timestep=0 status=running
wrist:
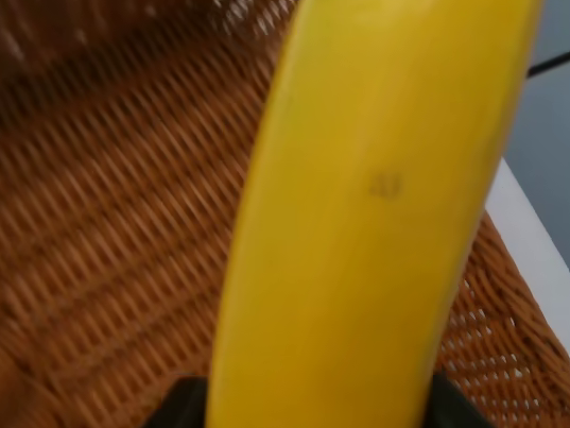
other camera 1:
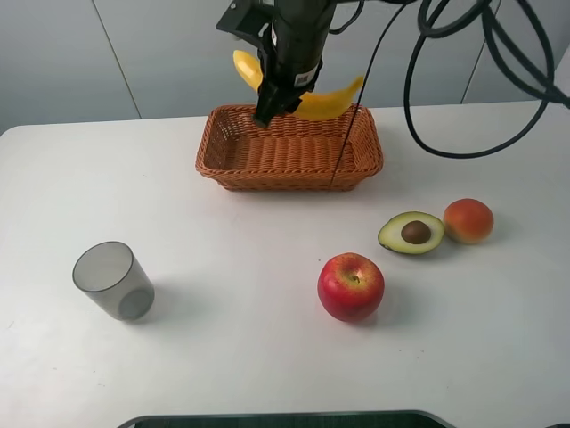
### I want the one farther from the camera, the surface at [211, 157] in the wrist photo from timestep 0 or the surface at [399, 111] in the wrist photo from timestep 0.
The surface at [211, 157] in the wrist photo from timestep 0.

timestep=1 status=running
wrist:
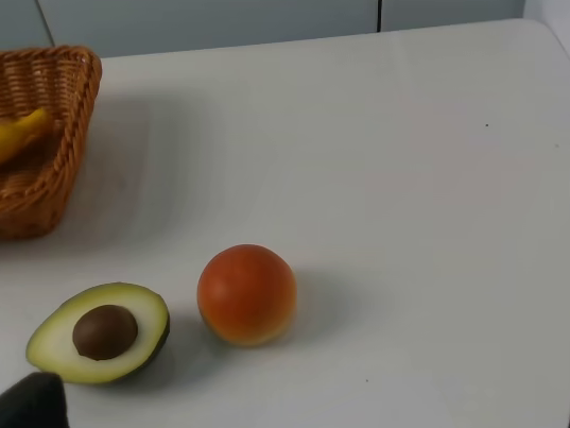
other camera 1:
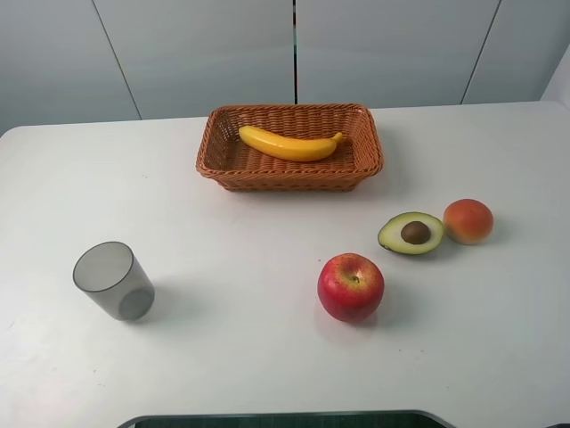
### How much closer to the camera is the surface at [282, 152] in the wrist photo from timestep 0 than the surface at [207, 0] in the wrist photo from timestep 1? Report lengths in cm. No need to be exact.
71 cm.

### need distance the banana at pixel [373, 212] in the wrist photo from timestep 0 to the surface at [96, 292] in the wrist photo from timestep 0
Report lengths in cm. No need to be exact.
19 cm.

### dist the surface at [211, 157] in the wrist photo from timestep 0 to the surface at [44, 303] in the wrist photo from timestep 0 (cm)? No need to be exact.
9 cm.

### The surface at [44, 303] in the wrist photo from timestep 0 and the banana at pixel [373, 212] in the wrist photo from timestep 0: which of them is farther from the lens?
The surface at [44, 303] in the wrist photo from timestep 0.

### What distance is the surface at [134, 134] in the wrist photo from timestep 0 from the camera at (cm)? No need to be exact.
26 cm.

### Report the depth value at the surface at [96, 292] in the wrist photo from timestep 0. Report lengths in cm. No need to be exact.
25 cm.

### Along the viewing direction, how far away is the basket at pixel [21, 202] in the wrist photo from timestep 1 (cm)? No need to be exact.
44 cm.

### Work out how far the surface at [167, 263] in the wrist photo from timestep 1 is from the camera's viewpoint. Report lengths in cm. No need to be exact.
48 cm.

